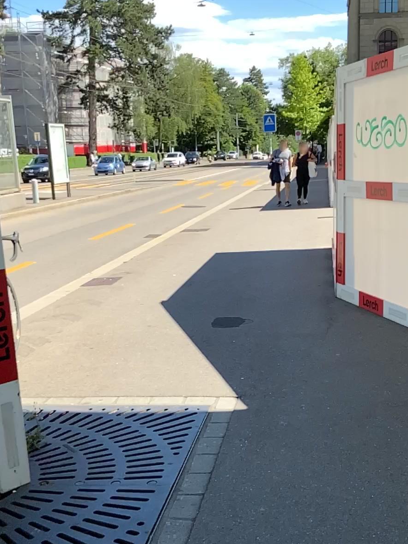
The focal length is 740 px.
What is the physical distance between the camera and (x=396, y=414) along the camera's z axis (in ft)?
12.7

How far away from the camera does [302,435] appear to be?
3.71 meters

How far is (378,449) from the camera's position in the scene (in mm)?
3454

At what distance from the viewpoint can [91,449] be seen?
3785 millimetres

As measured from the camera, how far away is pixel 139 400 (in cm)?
440

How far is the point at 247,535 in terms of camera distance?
2.74 metres

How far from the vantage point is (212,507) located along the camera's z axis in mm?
3000

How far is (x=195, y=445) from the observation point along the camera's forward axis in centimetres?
372
